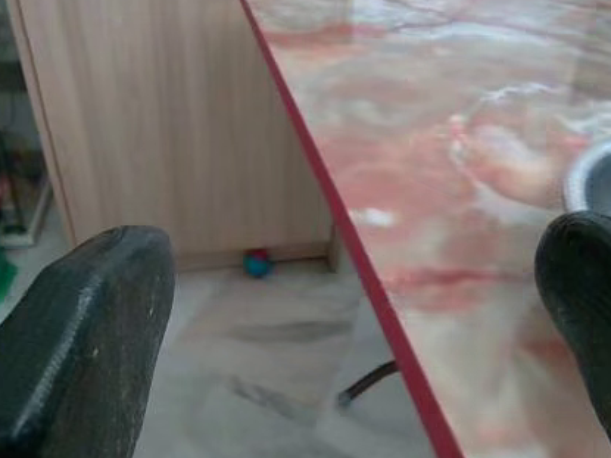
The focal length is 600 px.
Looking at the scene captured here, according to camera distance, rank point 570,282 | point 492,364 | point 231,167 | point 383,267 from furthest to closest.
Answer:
point 231,167
point 383,267
point 492,364
point 570,282

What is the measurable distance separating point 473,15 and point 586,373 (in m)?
0.593

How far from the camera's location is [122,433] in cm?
8.0

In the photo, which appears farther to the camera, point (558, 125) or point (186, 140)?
point (186, 140)

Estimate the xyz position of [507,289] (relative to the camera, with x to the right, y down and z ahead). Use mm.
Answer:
(83, 25, 247)

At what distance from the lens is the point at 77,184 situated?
3.671 feet

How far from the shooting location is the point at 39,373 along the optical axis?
0.061 m

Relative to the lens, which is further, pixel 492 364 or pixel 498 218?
pixel 498 218

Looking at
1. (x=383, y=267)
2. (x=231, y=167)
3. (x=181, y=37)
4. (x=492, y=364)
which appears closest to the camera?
(x=492, y=364)

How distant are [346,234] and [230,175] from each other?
0.906 meters

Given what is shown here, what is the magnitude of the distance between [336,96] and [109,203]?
83.6cm

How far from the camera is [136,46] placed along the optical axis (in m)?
1.002

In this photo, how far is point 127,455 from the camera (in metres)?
0.084

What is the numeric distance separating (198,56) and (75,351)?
1.027 meters

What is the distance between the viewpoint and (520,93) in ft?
1.416

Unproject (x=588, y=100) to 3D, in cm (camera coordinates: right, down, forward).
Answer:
(20.2, -9.2, 42.2)

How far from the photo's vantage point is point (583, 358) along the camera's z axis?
9.2cm

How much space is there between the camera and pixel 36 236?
1.430 metres

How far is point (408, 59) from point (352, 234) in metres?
0.257

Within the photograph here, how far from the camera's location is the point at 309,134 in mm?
367

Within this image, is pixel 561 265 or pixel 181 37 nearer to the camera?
pixel 561 265

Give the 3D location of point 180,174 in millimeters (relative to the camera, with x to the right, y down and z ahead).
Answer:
(-239, -104, 1151)

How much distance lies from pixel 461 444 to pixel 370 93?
0.288m
